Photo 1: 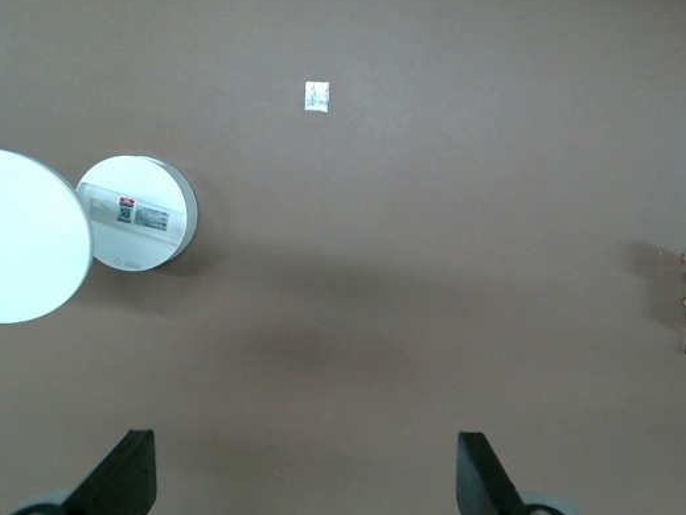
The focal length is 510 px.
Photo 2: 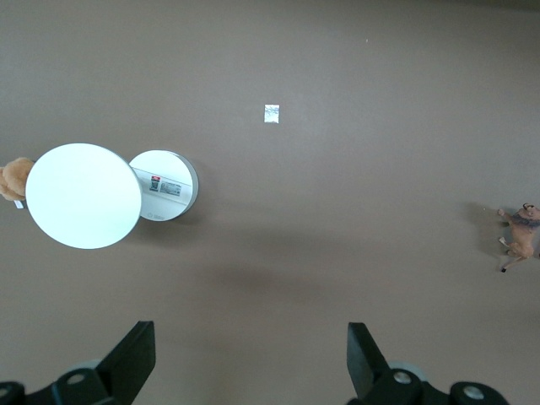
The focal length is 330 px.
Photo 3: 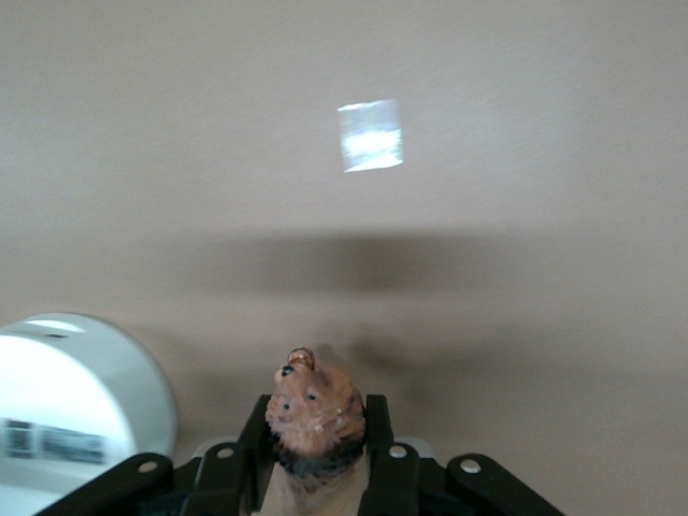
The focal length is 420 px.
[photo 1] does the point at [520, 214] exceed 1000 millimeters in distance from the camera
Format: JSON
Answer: {"estimate": false}
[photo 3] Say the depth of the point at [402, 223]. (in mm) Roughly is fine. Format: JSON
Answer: {"estimate_mm": 197}
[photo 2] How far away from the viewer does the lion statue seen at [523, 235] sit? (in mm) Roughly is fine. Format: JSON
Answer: {"estimate_mm": 521}
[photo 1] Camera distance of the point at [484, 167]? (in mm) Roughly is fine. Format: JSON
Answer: {"estimate_mm": 534}
